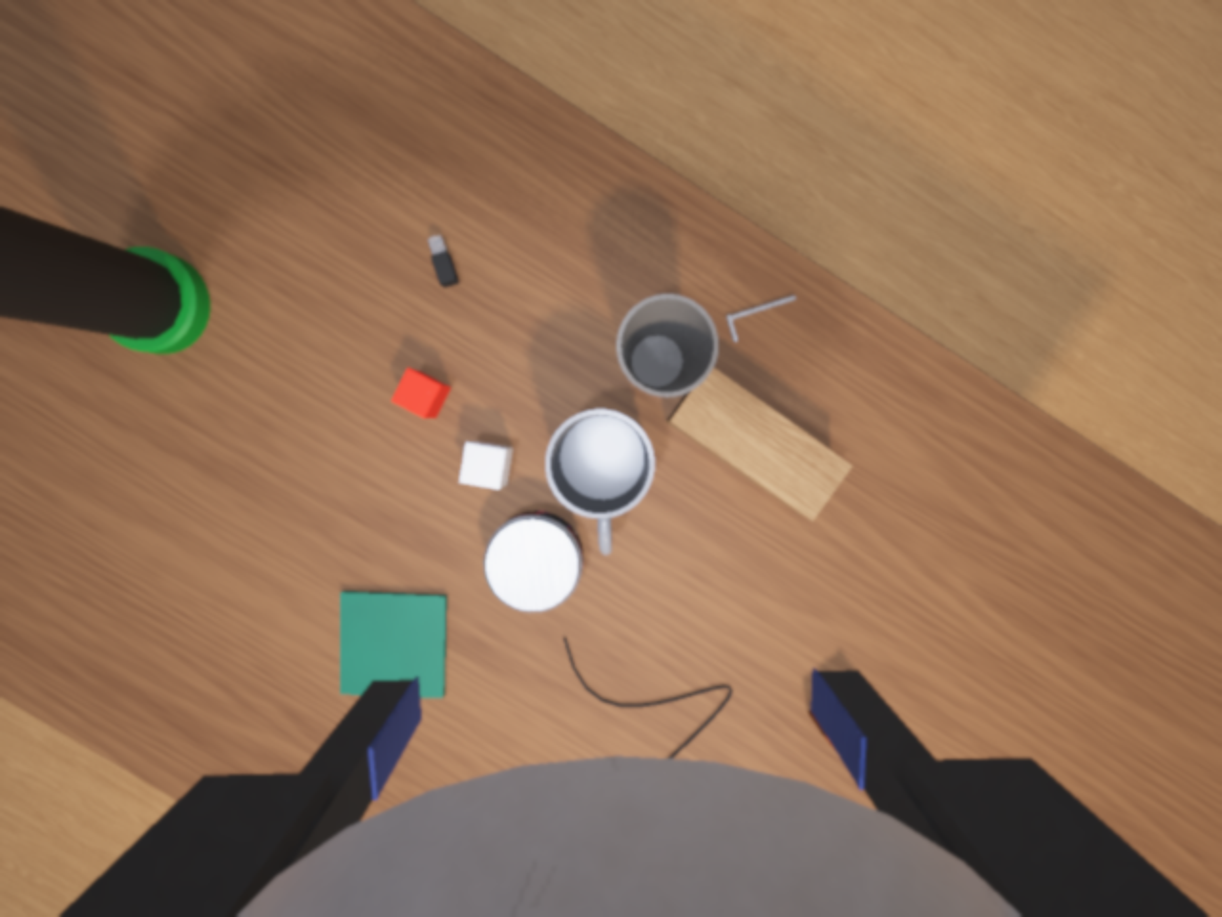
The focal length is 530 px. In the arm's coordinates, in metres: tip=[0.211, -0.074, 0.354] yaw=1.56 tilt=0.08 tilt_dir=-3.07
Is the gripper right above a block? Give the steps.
Block: at (485, 465)
Where the gripper would land: (614, 486)
Offset right in the picture ~ -0.108 m
Offset up in the picture ~ 0.024 m
Picture right, in the arm's axes = (cos(yaw), sin(yaw)) = (cos(1.56), sin(1.56)) = (0.011, 1.000)
Picture up, in the arm's axes = (-sin(yaw), cos(yaw)) = (-1.000, 0.011)
Move = offset right * picture right + offset up * picture up = -0.108 * (0.011, 1.000) + 0.024 * (-1.000, 0.011) = (-0.025, -0.108) m
Goal = tip + move = (0.211, -0.074) + (-0.025, -0.108) = (0.186, -0.182) m
Length of the move = sqrt((-0.025)**2 + (-0.108)**2) = 0.111 m
Lined up (within 0.02 m)? 0.111 >= 0.02, so no
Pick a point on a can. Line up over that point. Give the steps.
Can: at (533, 562)
Where the gripper would land: (614, 486)
Offset right in the picture ~ -0.069 m
Offset up in the picture ~ -0.060 m
Picture right, in the arm's axes = (cos(yaw), sin(yaw)) = (cos(1.56), sin(1.56)) = (0.011, 1.000)
Picture up, in the arm's axes = (-sin(yaw), cos(yaw)) = (-1.000, 0.011)
Move = offset right * picture right + offset up * picture up = -0.069 * (0.011, 1.000) + (-0.060) * (-1.000, 0.011) = (0.059, -0.070) m
Goal = tip + move = (0.211, -0.074) + (0.059, -0.070) = (0.270, -0.144) m
Length of the move = sqrt(0.059**2 + (-0.070)**2) = 0.092 m
Lined up already (within 0.02 m)? 0.092 >= 0.02, so no
